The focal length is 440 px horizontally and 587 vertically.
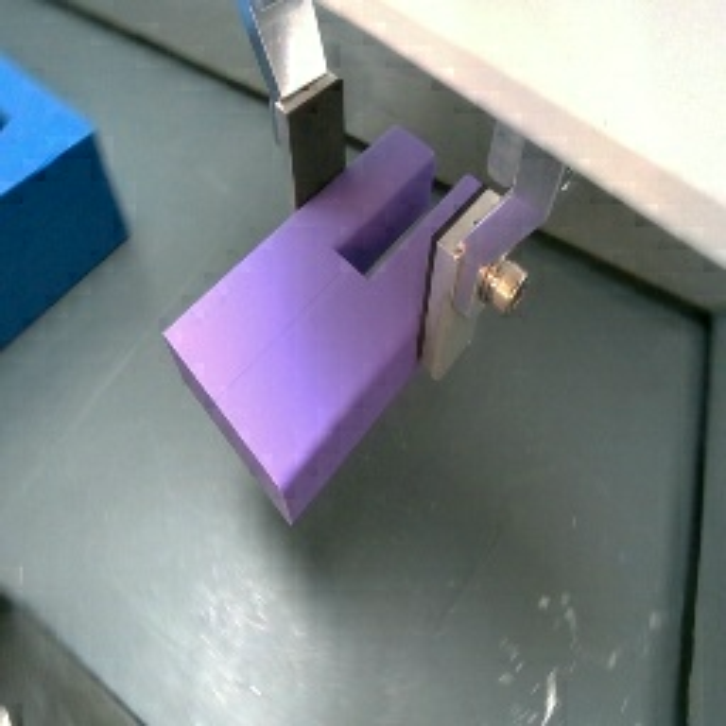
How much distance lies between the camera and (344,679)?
0.16 m

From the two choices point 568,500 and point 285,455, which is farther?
point 568,500

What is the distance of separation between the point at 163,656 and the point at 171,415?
2.97 inches

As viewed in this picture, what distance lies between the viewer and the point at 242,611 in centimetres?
16.4

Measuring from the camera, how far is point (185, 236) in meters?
0.25

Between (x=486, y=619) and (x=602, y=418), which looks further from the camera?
(x=602, y=418)

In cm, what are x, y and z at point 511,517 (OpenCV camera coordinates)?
(6.6, 4.9, 18.6)

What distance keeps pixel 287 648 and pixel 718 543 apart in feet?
0.55

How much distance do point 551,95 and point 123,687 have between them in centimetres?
17.9

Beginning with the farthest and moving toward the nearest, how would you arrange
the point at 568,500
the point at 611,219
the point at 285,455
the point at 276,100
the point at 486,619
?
the point at 611,219
the point at 568,500
the point at 486,619
the point at 276,100
the point at 285,455

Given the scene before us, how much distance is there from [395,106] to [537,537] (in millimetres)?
204

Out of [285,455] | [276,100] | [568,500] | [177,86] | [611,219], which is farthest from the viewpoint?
[177,86]

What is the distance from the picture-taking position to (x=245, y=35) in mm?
306

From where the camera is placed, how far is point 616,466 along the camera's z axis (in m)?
0.20

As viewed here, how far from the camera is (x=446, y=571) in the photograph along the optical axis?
0.17 metres

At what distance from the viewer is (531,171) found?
3.57 inches

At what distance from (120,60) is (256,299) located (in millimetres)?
296

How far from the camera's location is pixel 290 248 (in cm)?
13.2

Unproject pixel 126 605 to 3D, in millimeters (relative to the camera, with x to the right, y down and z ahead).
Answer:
(-85, 67, 162)

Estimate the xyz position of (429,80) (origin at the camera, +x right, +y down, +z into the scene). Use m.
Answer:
(0.045, -0.128, 0.266)

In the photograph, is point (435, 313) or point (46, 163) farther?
point (46, 163)

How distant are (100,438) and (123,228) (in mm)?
96

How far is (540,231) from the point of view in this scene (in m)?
0.27
